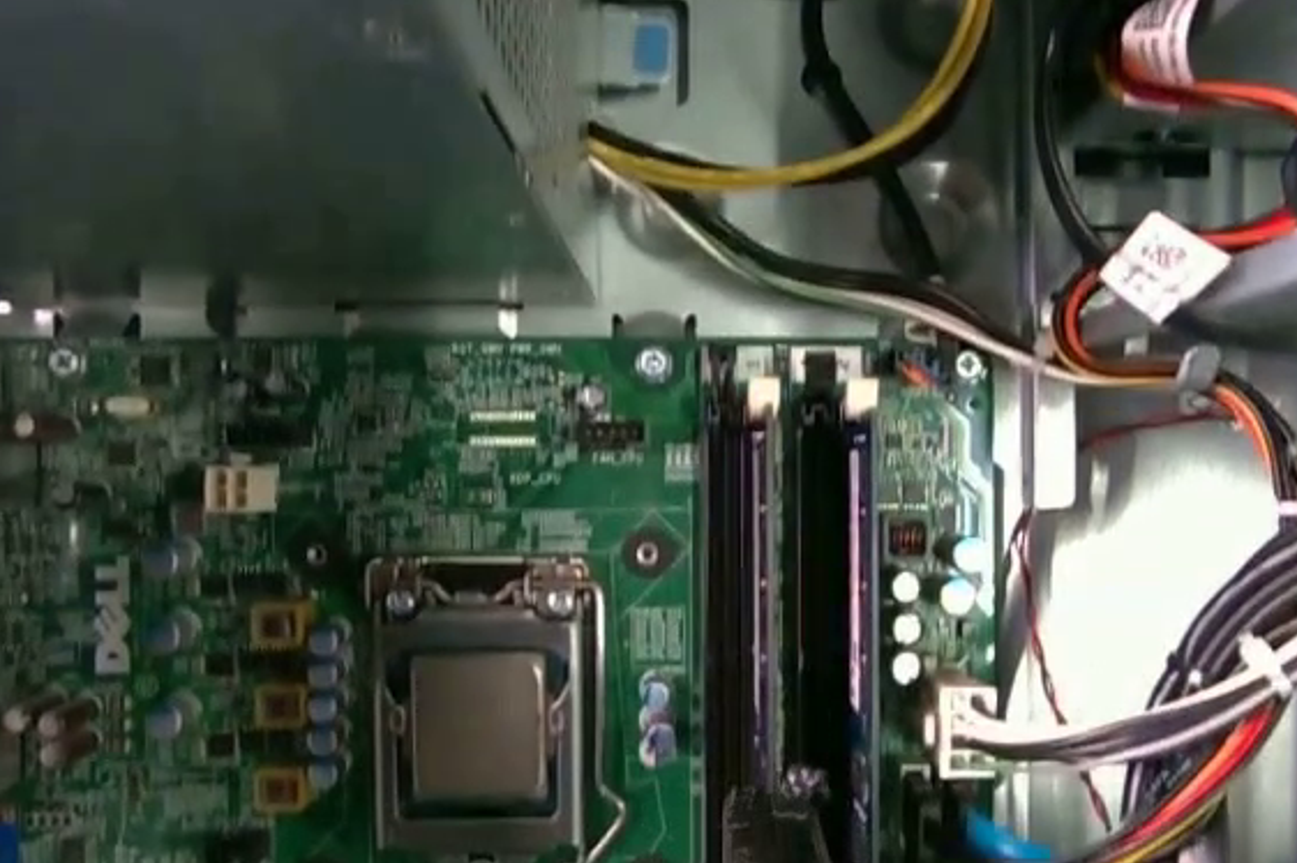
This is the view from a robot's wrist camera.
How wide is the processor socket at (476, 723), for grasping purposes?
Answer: About 3.1 centimeters
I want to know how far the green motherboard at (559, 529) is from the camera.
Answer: About 21.0 centimeters
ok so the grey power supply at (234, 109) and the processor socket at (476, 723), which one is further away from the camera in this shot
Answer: The processor socket
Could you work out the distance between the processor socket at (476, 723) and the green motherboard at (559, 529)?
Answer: About 4.7 centimeters
